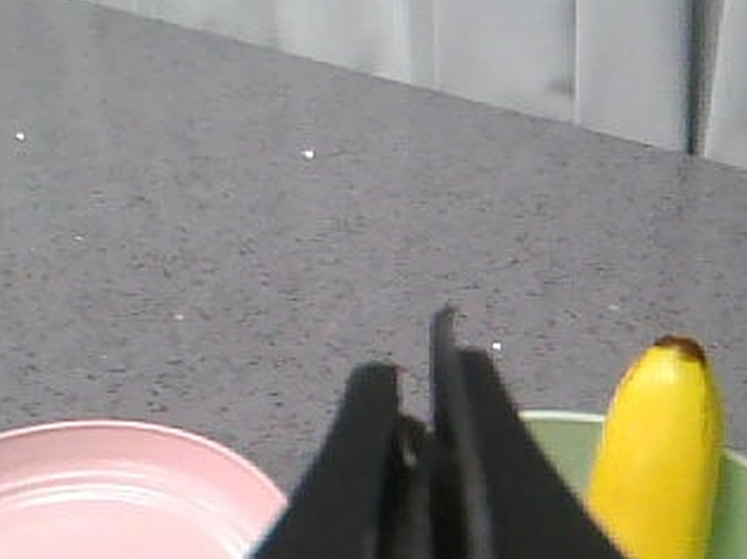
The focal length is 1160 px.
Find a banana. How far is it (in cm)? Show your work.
Location: (650, 498)
Edge pixels: (597, 460), (716, 479)
Apparent size = sqrt((716 - 597)^2 + (479 - 460)^2) = 121 px
True size ≈ 3.5 cm
Depth = focal length * true size / apparent size = 1160 * 3.5 / 121 = 33.6 cm
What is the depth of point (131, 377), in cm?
57.7
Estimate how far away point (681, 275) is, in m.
0.655
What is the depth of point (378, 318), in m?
0.620
